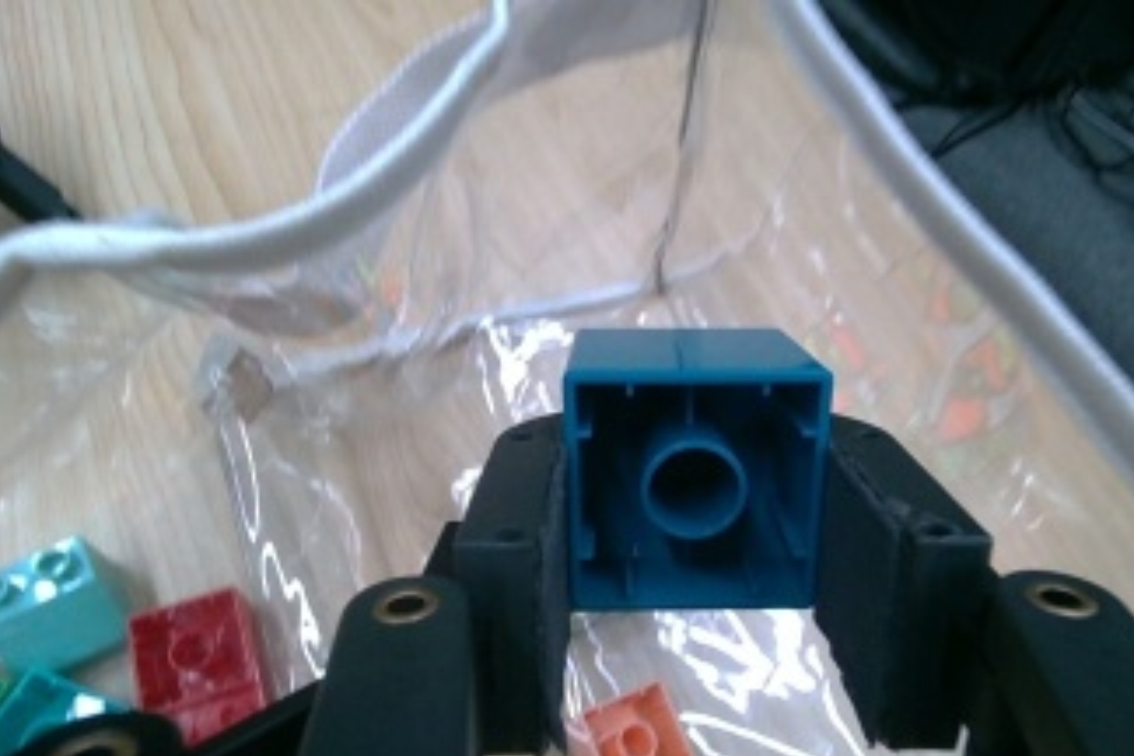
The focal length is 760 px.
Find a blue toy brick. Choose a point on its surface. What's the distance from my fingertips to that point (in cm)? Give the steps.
Where the fingertips would meet: pixel (685, 465), depth ~ 11.2 cm
Blue toy brick: pixel (47, 603), depth ~ 22.2 cm
Ahead = object depth - fingertip depth = 22.2 - 11.2 = 11.0 cm
Right of the fingertips ~ -17.9 cm
Down from the fingertips ~ 4.7 cm
Straight-line distance = sqrt(ahead**2 + right**2 + down**2) = sqrt(11.0**2 + (-17.9)**2 + 4.7**2) = 21.5 cm
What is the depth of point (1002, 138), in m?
1.469
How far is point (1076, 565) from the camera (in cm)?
33.9
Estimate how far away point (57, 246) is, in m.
0.098
